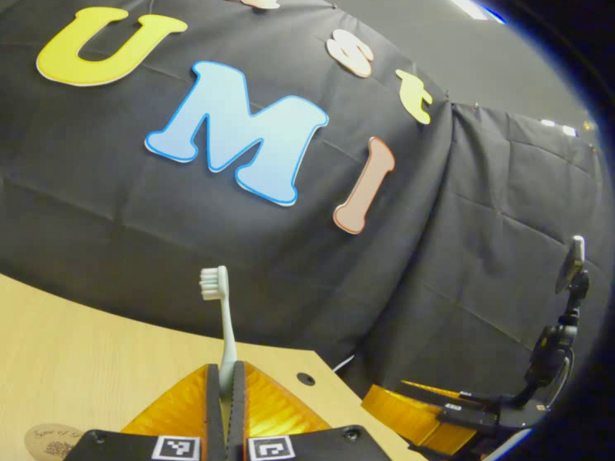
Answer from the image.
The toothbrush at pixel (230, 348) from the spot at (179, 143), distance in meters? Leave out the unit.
0.599
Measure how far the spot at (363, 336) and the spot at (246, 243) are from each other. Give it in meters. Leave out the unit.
0.713
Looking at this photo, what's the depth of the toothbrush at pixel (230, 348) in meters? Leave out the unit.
0.132
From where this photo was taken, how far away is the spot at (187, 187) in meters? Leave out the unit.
0.593
